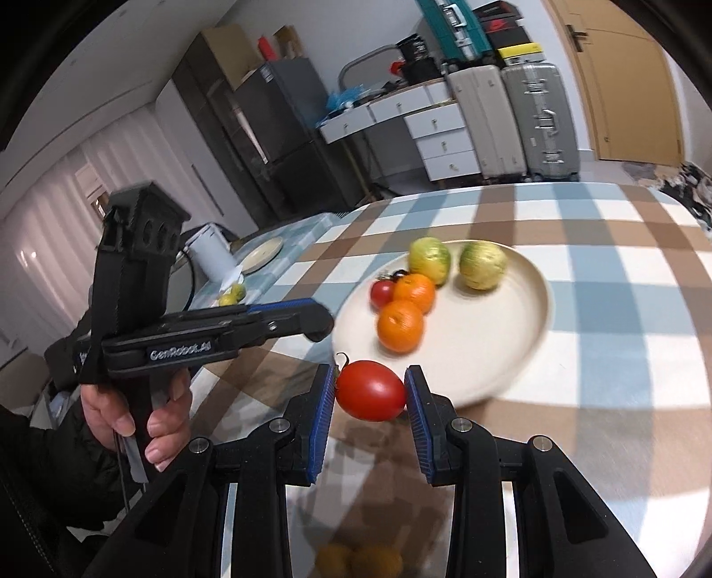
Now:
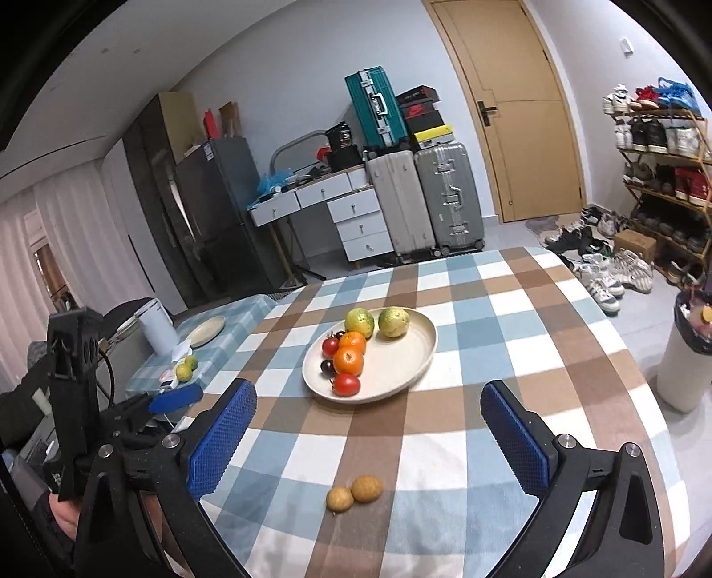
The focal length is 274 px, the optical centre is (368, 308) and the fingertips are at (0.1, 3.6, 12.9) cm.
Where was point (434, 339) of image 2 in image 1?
[545, 304]
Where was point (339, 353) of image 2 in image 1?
[390, 308]
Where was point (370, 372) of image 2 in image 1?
[435, 349]
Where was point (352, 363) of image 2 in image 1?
[404, 332]
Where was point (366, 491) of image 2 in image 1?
out of view
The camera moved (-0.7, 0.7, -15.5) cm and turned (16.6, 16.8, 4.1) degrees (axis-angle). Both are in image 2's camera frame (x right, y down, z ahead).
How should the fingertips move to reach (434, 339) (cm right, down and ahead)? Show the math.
Match in image 1: (545, 304)
Lens distortion: too large to triangulate
Estimated depth ~ 36.5 cm
Right of the camera ~ 9.0 cm
Down from the camera ~ 4.3 cm
Offset = (right, down, depth) - fingertips = (9.0, 4.3, 36.5) - (0.1, 3.6, 12.9) = (8.9, 0.7, 23.6) cm
Would closing now pinch that exact spot? no
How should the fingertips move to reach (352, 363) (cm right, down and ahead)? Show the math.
Match in image 1: (404, 332)
Lens distortion: small
Corrected for the turn = (404, 332) rotated by (-16.6, -16.8, -4.1) degrees = (327, 417)
Disparity in y = 417 - 363 = 54 px
Pixels from centre = 417 - 308 = 109 px
Depth = (focal length * move down - pixels from centre * move ahead) / disparity = (274 * 0.7 - 109 * (-15.5)) / 54 = (191.8 - (-1689.5)) / 54 = 1881.3 / 54 = 34.8 cm
Right of the camera ~ -2.0 cm
Down from the camera ~ 7.2 cm
Offset = (right, down, depth) - fingertips = (-2.0, 7.2, 34.8) - (0.1, 3.6, 12.9) = (-2.1, 3.6, 21.9) cm
Would closing now pinch that exact spot? no
